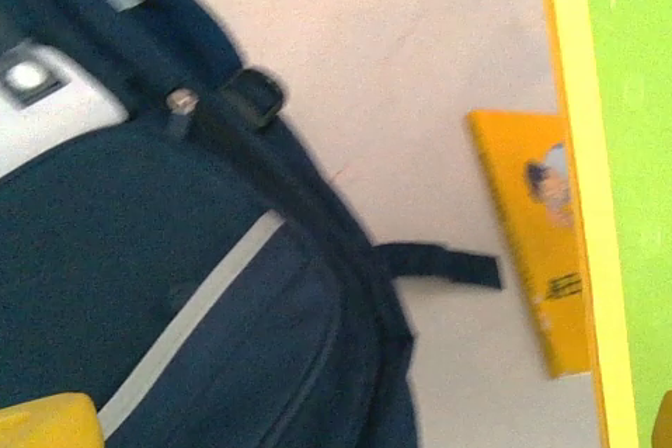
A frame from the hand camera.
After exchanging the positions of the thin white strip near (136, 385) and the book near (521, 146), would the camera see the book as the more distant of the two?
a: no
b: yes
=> a
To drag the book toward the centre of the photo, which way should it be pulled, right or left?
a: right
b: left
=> b
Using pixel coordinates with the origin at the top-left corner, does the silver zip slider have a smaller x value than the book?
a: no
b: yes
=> b
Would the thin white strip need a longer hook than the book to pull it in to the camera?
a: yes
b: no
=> b
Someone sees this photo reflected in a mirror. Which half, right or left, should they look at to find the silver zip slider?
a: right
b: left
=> a
